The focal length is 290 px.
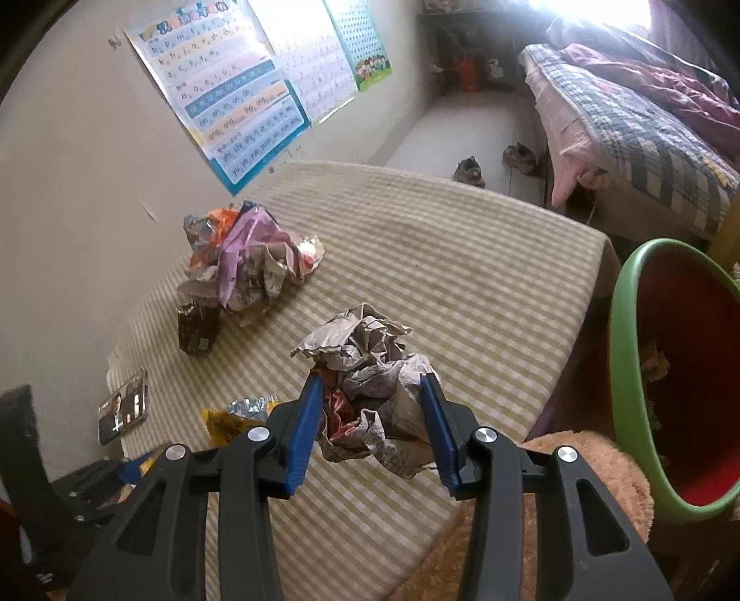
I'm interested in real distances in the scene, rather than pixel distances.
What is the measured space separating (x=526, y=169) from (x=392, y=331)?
1.139 meters

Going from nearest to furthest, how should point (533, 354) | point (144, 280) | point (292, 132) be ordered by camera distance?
point (533, 354), point (144, 280), point (292, 132)

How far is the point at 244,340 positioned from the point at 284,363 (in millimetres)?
62

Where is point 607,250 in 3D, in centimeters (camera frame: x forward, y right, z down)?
(20.9, 24.0, -6.3)

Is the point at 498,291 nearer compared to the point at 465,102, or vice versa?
the point at 498,291

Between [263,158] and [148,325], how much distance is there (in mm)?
564

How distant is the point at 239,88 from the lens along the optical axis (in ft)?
1.722

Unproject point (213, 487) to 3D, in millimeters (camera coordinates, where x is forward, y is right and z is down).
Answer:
(61, -45, 50)

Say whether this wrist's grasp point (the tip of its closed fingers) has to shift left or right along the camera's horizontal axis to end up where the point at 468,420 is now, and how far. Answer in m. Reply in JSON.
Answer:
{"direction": "right", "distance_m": 0.031}

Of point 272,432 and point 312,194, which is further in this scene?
point 312,194

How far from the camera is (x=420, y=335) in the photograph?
0.215 meters

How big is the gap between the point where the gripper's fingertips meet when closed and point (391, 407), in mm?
20

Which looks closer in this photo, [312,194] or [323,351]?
[323,351]

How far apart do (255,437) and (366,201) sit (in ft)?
1.024

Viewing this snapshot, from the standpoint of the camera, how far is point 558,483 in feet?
0.171

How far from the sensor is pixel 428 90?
152.1 centimetres

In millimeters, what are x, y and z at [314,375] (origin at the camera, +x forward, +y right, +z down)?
(114, -23, 26)

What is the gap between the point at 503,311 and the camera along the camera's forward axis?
0.203 m

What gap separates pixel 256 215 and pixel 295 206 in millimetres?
107

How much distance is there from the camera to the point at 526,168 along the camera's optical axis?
0.902 meters

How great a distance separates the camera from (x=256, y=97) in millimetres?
585

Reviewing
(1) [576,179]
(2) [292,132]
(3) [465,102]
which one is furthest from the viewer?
(3) [465,102]

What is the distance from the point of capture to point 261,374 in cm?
24.2

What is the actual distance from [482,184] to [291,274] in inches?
37.23

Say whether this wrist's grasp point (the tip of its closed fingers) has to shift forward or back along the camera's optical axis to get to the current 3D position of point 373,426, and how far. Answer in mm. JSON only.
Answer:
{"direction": "back", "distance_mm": 24}

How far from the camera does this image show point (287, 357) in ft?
0.796

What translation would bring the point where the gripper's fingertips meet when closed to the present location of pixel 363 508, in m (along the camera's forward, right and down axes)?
(0.028, -0.006, 0.095)
